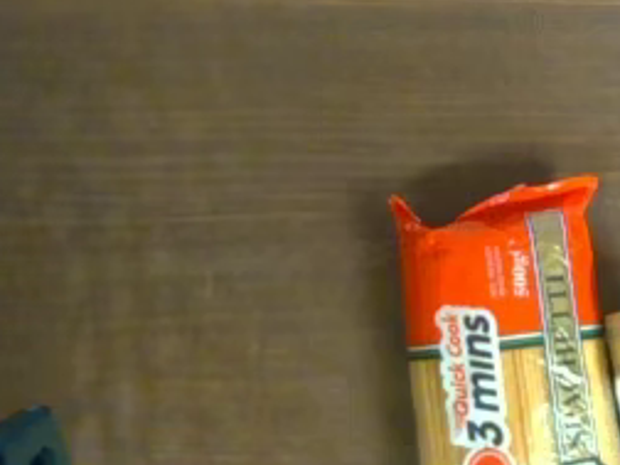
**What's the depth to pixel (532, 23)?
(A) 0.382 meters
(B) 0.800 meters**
A

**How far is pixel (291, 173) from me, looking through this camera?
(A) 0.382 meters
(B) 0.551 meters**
A

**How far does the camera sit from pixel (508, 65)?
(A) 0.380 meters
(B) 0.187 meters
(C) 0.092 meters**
A

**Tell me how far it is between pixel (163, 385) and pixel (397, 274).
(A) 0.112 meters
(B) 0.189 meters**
A

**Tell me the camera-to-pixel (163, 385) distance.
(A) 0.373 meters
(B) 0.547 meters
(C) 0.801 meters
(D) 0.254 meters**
A

